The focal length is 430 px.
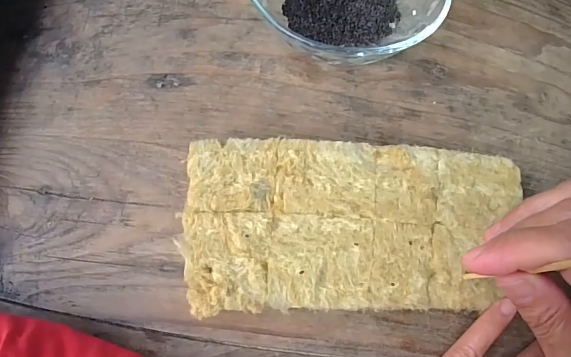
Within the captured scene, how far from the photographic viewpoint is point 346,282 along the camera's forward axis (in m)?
0.172

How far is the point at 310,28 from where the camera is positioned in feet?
0.676

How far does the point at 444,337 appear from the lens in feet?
0.611

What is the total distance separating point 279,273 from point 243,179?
4.1 centimetres

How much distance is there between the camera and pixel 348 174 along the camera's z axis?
182 mm

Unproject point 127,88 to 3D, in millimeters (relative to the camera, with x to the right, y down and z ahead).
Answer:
(-82, -49, 210)

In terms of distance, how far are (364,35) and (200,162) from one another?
10.1 cm

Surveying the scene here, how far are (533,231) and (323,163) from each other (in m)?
0.090

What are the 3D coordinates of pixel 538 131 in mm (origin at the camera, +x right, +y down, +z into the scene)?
(137, -32, 210)

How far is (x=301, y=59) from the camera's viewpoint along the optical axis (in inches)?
8.51

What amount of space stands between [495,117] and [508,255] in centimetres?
11.1

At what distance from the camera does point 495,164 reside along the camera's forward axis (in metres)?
0.186

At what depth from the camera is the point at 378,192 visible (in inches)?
7.11

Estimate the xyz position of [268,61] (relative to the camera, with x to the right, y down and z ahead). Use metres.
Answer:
(-0.010, -0.060, 0.216)

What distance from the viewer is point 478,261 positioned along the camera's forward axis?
13.4 cm

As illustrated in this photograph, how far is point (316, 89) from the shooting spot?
0.696ft
